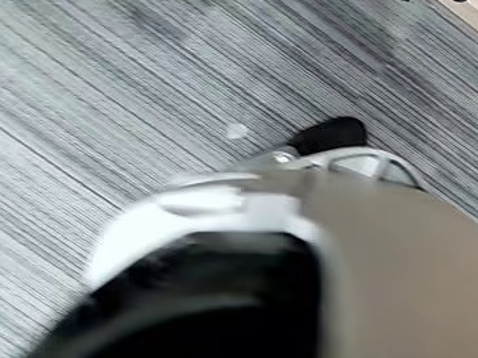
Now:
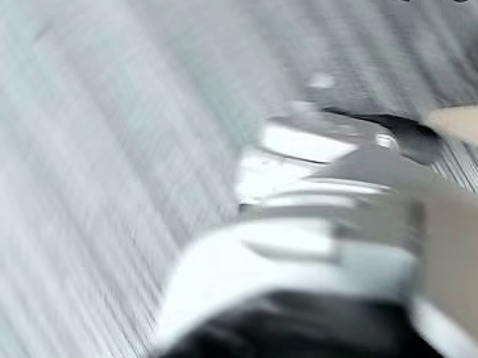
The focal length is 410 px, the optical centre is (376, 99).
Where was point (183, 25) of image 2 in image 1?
[54, 136]
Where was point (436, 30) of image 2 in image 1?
[305, 37]
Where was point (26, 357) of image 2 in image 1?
out of view
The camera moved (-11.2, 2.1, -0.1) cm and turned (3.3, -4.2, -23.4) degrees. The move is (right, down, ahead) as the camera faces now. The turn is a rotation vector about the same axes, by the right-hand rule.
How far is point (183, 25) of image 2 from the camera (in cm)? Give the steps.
In image 1: (54, 136)
Lens distortion: small
Corrected for the turn = (54, 136) rotated by (-3.3, 4.2, 23.4) degrees = (106, 38)
Parallax in x = 106 - 183 = -77 px
Pixels from centre = 106 - 376 = -270 px
Depth = (focal length * move right - pixels from centre * move ahead) / parallax = (410 * (-11.2) - (-270) * (-0.1)) / (-77) = (-4592 - 27) / (-77) = -4619 / (-77) = 60.0 cm
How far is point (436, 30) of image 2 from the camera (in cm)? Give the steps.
In image 1: (305, 37)
Lens distortion: small
Corrected for the turn = (305, 37) rotated by (-3.3, 4.2, 23.4) degrees = (360, 44)
Parallax in x = 360 - 436 = -76 px
Pixels from centre = 360 - 376 = -16 px
Depth = (focal length * move right - pixels from centre * move ahead) / parallax = (410 * (-11.2) - (-16) * (-0.1)) / (-76) = (-4592 - 1.6) / (-76) = -4593.6 / (-76) = 60.4 cm
